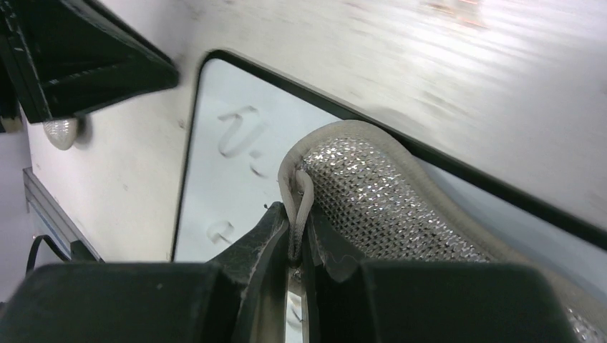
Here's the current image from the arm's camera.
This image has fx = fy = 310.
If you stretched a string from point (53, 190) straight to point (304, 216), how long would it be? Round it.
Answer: 50 cm
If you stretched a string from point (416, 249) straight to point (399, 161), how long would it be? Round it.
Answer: 3 cm
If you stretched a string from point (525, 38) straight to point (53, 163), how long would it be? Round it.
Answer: 53 cm
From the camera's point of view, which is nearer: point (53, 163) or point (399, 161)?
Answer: point (399, 161)
